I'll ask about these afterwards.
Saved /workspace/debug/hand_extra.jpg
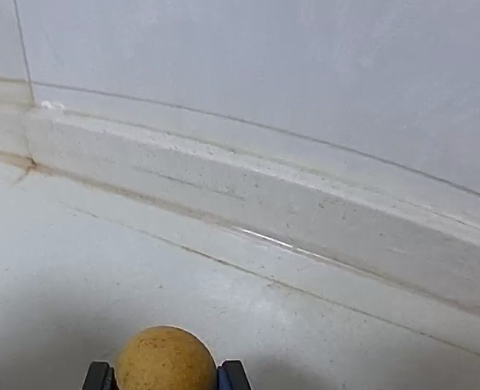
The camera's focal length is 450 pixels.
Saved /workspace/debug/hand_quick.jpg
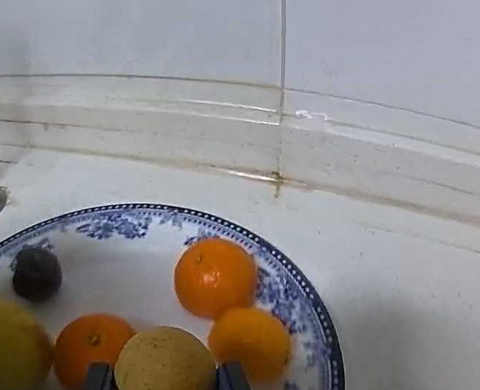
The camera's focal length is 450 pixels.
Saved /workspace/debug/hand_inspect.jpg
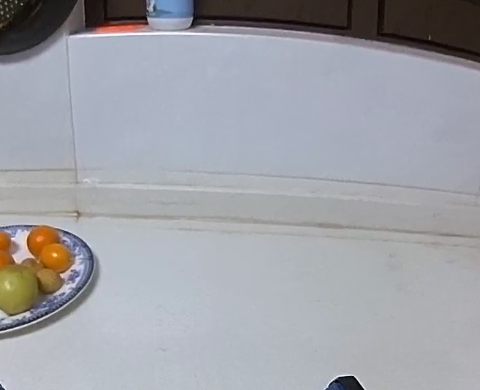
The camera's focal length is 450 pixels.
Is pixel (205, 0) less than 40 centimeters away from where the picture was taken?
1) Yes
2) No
2)
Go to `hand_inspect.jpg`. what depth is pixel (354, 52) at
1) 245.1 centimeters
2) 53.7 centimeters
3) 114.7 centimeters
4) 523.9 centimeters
2)
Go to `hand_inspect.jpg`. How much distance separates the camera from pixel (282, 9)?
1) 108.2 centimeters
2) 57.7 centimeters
2)
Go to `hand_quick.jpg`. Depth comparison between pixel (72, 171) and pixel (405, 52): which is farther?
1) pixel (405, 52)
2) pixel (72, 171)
2)
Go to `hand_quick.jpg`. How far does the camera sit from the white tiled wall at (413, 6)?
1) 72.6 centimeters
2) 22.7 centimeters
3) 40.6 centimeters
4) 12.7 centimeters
2)
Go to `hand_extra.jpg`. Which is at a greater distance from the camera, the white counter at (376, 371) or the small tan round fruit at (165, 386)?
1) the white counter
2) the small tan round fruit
1)
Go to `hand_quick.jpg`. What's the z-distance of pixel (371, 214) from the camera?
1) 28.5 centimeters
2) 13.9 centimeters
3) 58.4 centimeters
1)
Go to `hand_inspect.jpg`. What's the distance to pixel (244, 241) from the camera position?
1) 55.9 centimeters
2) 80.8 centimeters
1)
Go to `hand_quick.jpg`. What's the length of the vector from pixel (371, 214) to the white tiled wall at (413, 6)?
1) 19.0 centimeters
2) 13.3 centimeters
2)
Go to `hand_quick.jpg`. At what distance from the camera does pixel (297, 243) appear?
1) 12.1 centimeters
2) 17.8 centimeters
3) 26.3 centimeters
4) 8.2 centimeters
3)
